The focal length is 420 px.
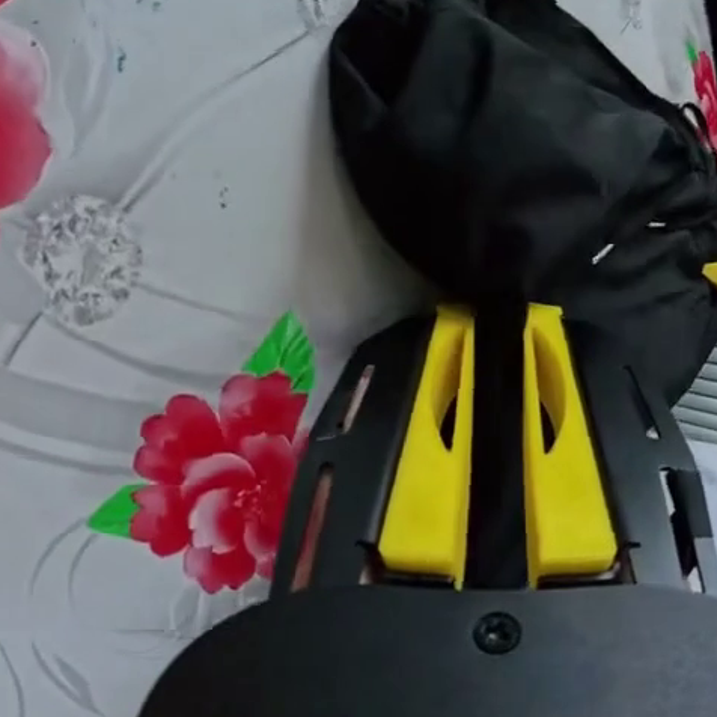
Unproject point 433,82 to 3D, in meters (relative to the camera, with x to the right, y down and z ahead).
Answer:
(0.019, -0.089, 0.118)

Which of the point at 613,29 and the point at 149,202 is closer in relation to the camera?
the point at 149,202

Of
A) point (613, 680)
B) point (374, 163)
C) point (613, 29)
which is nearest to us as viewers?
point (613, 680)

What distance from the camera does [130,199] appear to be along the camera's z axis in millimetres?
112

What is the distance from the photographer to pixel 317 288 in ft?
0.491

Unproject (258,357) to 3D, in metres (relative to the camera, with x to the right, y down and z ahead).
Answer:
(-0.034, 0.000, 0.144)

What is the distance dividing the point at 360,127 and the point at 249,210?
4.5 centimetres

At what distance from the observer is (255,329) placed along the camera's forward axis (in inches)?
5.56

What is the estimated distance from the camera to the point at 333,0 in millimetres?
124

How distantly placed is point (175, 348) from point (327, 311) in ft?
0.175

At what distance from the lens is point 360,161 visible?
5.32 inches

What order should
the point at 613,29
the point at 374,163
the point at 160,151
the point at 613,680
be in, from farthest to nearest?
the point at 613,29, the point at 374,163, the point at 160,151, the point at 613,680

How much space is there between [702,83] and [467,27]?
20.47 inches

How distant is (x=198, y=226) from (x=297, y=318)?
0.045m

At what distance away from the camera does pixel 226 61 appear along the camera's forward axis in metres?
0.114

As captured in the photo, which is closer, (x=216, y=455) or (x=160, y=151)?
(x=160, y=151)

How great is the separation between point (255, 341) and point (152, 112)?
7.7cm

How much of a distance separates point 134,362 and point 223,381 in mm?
29

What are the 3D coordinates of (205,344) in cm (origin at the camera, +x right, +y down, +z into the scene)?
(-4.9, -0.4, 13.4)

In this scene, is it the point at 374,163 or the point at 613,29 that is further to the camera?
the point at 613,29

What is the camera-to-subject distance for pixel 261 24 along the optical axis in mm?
115

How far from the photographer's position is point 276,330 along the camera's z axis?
14.5cm

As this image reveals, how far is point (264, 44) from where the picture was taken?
118mm
